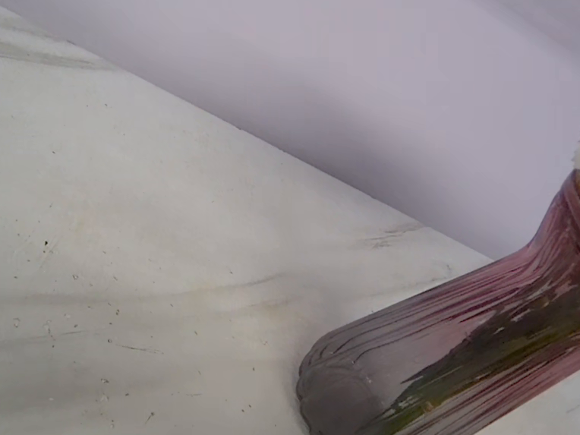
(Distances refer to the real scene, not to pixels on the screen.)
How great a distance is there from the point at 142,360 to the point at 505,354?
0.706ft

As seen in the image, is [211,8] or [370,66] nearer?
[211,8]

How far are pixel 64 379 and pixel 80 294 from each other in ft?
0.20

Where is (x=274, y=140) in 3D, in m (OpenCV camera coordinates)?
(-0.023, -0.078, 0.583)

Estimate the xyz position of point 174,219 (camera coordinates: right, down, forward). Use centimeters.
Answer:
(-9.9, 0.1, 42.4)

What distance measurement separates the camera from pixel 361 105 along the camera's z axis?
568 mm

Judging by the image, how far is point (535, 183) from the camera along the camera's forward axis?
652 mm

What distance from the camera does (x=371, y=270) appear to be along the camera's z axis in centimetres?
55.0

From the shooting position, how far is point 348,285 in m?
0.52

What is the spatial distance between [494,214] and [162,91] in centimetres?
41.5

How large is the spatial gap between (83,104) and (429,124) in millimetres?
355

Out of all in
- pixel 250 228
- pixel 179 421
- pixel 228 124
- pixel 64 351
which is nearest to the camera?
pixel 64 351

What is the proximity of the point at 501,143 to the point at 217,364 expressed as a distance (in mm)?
400

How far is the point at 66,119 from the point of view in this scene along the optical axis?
1.357ft

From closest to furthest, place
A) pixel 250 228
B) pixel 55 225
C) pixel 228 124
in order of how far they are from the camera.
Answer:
pixel 55 225, pixel 250 228, pixel 228 124

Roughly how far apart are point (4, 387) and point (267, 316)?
21.8 centimetres

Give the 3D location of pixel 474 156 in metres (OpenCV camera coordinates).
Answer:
(0.188, -0.059, 0.622)

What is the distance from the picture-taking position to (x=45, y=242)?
33.5 centimetres

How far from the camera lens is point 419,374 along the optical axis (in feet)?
1.12

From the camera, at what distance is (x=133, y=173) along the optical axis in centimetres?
42.6

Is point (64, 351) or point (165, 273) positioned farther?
point (165, 273)

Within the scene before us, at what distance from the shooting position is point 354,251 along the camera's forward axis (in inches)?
21.74

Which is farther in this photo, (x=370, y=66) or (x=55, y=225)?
(x=370, y=66)
